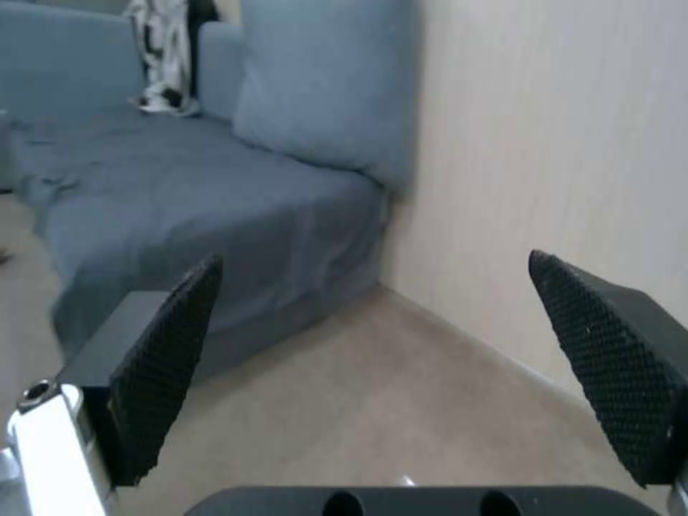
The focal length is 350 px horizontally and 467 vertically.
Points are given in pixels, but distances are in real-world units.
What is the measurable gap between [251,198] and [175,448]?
39.8cm

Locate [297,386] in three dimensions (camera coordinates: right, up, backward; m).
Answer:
(-0.108, -0.221, -0.795)

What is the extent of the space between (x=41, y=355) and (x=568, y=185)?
3.868 ft

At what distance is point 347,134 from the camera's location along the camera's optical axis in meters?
0.935

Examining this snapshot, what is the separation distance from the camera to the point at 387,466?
2.113 feet

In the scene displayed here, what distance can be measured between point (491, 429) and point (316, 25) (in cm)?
83.3

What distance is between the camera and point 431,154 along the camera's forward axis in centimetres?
92.5

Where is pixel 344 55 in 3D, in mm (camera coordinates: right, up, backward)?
(-2, 381, -886)

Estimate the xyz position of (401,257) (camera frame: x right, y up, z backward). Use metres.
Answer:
(0.173, -0.002, -1.077)

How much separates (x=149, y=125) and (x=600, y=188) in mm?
1326

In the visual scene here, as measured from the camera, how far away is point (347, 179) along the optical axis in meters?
0.940

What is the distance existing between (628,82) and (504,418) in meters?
0.533

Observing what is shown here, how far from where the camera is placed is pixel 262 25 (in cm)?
103.5

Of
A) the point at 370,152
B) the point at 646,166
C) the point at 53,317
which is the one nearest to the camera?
the point at 53,317

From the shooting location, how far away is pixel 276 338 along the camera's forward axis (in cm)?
87.9

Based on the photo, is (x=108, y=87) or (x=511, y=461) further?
(x=108, y=87)

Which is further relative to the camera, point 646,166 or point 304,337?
point 304,337

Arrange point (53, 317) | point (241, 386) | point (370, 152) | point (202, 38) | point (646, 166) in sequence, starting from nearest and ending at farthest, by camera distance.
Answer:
1. point (53, 317)
2. point (646, 166)
3. point (241, 386)
4. point (370, 152)
5. point (202, 38)

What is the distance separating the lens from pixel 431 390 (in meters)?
0.802

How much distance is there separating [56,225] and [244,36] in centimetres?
75.4

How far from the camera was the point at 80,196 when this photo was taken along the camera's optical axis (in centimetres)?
67.6

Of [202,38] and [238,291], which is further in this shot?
[202,38]

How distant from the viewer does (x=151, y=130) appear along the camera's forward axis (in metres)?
1.167
